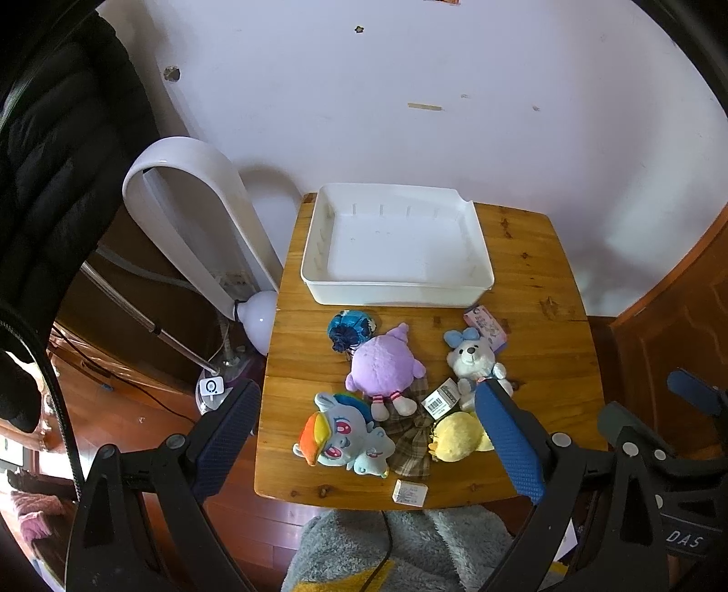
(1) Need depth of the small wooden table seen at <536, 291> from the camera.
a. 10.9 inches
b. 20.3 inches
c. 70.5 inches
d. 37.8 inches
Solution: b
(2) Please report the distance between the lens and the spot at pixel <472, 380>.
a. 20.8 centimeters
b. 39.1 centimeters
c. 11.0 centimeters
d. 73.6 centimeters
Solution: b
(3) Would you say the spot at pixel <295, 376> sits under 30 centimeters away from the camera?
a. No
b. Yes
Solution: a
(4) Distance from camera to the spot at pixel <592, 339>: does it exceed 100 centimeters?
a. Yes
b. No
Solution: b
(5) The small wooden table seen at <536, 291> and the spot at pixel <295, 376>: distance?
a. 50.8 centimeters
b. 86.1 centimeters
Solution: a
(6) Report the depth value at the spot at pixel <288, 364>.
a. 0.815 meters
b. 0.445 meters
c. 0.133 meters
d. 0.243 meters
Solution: b
